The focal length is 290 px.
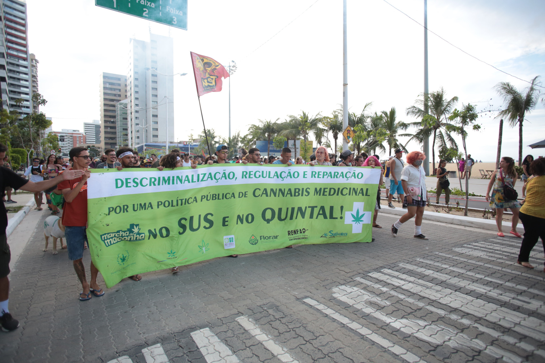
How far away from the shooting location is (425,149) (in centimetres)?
2619

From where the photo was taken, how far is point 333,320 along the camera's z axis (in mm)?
3047

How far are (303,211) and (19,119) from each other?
5861cm

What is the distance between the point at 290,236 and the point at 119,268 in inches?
112

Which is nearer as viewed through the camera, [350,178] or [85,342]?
[85,342]

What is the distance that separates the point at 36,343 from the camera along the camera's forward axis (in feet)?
8.93

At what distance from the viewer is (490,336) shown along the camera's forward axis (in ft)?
9.15

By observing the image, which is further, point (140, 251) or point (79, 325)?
point (140, 251)

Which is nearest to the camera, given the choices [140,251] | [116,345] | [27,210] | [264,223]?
[116,345]

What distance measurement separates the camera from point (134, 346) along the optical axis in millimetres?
2648

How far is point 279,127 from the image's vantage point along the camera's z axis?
1736 inches

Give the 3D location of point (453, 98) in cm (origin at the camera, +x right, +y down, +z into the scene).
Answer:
(1687, -775, 2689)

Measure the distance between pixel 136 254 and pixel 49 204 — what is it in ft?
26.2

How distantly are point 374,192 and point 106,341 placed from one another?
16.8 feet

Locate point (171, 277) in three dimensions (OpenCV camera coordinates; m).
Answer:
(-1.48, 1.41, 4.22)

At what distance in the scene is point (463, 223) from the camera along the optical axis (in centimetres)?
782

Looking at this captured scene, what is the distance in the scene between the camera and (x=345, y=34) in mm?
13086

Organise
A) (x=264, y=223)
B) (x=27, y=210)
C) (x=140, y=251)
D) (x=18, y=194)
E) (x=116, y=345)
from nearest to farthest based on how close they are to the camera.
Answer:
(x=116, y=345) → (x=140, y=251) → (x=264, y=223) → (x=27, y=210) → (x=18, y=194)

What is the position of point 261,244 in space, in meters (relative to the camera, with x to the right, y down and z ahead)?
(-0.20, 1.12, 5.11)

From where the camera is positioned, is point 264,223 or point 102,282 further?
point 264,223

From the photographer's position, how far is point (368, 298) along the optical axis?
3.54m

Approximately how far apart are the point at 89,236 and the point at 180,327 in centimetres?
166

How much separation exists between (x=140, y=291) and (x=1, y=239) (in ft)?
5.22
